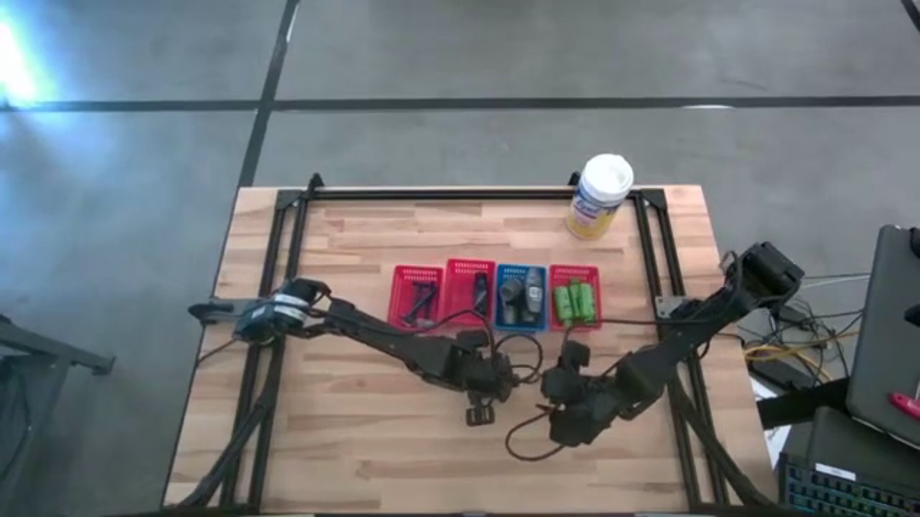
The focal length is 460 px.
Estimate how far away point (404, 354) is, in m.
0.736
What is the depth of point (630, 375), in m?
0.710
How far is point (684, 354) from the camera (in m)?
0.681
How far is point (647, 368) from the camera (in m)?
0.701
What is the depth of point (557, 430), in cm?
81.1
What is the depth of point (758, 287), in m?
0.695
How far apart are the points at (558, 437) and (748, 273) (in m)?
0.409
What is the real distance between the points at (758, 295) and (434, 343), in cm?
51.3
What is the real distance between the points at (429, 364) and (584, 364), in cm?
31.4
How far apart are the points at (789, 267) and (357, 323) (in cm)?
64.5
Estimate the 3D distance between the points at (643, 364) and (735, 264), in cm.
20.2
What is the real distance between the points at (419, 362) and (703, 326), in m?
0.434
